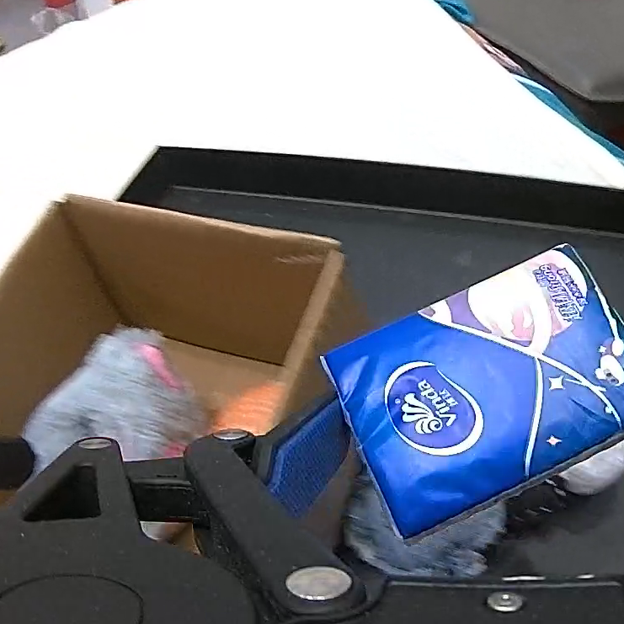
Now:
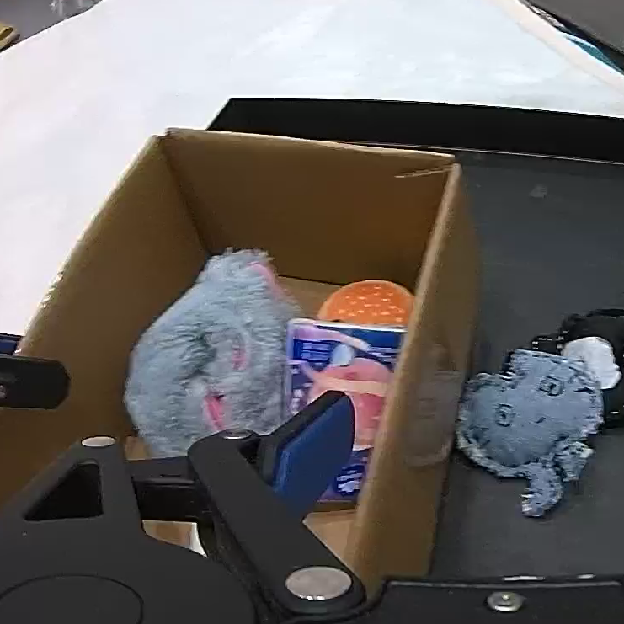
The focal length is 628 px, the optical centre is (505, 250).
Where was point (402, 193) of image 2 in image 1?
[283, 279]
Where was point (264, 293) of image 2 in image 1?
[146, 381]
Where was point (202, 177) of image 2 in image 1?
[101, 245]
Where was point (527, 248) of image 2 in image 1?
hidden
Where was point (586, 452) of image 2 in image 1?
[480, 566]
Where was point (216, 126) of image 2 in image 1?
[140, 177]
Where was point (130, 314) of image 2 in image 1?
[32, 385]
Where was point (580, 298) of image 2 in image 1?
hidden
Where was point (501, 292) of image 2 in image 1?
hidden
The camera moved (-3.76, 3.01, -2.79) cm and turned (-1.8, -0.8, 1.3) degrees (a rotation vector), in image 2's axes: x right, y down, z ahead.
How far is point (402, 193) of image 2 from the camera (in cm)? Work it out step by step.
In image 1: (283, 279)
Lens distortion: too large to triangulate
Depth by eye ≈ 27.3 cm
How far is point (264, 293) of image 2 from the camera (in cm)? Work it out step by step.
In image 1: (146, 381)
Lens distortion: too large to triangulate
Depth by eye ≈ 24.5 cm
